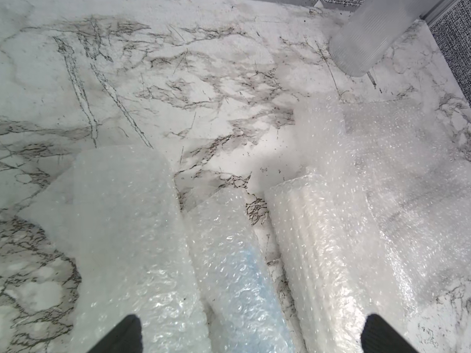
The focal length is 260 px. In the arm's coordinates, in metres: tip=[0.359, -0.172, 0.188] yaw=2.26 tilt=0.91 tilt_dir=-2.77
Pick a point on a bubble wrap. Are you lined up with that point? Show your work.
Bubble wrap: pixel (253, 351)
Where the gripper would land if lowered vertically: (193, 308)
Error right in the image ≈ 0.053 m
Error up in the image ≈ -0.030 m
Image right, in the arm's axes = (cos(yaw), sin(yaw)) = (cos(2.26), sin(2.26)) = (-0.636, 0.772)
Image up, in the arm's axes = (-sin(yaw), cos(yaw)) = (-0.772, -0.636)
Move = error right × image right + error up × image up = 0.053 × (-0.636, 0.772) + (-0.030) × (-0.772, -0.636) = (-0.011, 0.060) m
Target = tip + move = (0.359, -0.172) + (-0.011, 0.060) = (0.348, -0.112) m
Distance to move = √((-0.011)² + 0.060²) = 0.061 m
Lined up (within 0.02 m)? 0.061 ≥ 0.02, so no
